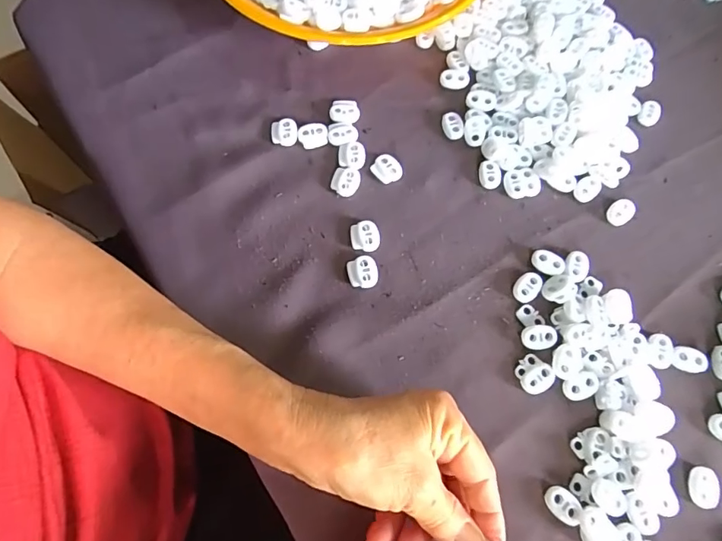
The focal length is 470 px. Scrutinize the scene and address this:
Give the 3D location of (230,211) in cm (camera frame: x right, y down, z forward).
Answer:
(-9.0, -4.1, 32.8)

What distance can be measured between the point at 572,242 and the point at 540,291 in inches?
1.87

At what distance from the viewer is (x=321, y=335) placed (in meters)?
0.30

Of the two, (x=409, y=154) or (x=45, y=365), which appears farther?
(x=409, y=154)

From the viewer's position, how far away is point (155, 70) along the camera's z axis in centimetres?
37.2

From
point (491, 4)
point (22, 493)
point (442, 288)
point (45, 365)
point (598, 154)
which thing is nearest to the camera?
point (22, 493)

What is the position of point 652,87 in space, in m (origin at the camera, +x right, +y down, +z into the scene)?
(0.236, -0.149, 0.383)

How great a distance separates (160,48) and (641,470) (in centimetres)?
45.2

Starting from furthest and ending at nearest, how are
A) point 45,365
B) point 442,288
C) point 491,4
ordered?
point 491,4
point 442,288
point 45,365

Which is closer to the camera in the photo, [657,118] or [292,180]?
[292,180]

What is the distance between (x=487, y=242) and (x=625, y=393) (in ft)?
0.41

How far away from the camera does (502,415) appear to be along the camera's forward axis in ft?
0.95

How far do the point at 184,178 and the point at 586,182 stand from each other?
29.0 centimetres

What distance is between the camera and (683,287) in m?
0.32

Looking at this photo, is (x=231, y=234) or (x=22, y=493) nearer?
(x=22, y=493)

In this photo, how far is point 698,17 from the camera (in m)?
0.42

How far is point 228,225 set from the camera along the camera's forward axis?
32.5 cm

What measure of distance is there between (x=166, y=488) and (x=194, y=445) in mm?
30

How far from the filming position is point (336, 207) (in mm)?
334

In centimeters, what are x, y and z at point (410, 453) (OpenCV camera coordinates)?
(2.3, 8.3, 21.4)

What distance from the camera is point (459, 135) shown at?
0.36 metres

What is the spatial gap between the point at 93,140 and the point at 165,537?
0.912ft

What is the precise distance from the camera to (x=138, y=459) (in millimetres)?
295
